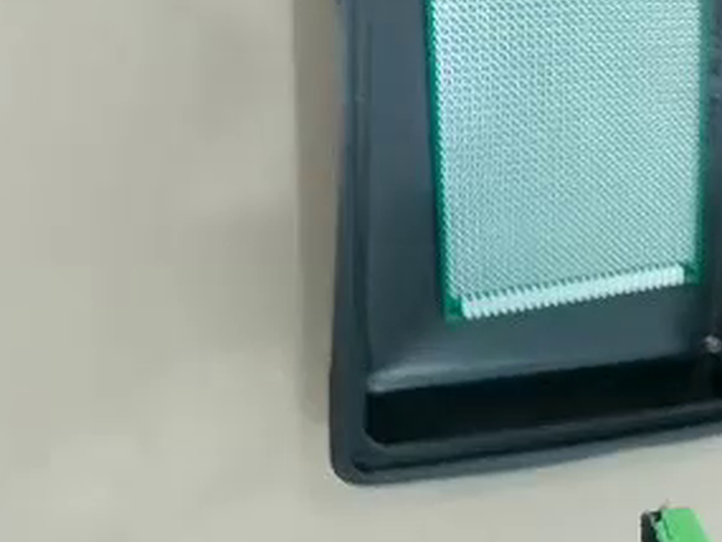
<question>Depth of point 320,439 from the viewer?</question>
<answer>About 25cm from the camera.</answer>
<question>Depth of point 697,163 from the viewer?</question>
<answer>About 24cm from the camera.</answer>
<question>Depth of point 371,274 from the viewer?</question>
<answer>About 23cm from the camera.</answer>
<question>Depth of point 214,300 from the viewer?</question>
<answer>About 23cm from the camera.</answer>
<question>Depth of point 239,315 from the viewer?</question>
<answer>About 23cm from the camera.</answer>
